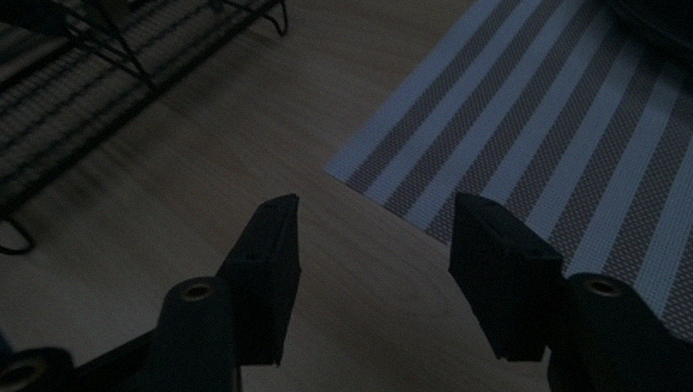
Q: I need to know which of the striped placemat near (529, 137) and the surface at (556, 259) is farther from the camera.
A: striped placemat near (529, 137)
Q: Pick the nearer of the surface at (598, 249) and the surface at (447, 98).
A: surface at (598, 249)
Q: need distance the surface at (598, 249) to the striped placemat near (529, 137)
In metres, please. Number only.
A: 0.063
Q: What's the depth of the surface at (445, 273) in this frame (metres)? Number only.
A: 0.155
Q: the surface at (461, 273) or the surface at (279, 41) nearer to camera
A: surface at (461, 273)
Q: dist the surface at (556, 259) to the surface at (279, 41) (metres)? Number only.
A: 0.227
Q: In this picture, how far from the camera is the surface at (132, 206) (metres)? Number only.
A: 0.186
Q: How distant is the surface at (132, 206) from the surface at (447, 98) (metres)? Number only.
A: 0.175
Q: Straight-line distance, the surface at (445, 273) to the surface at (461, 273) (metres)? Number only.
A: 0.059
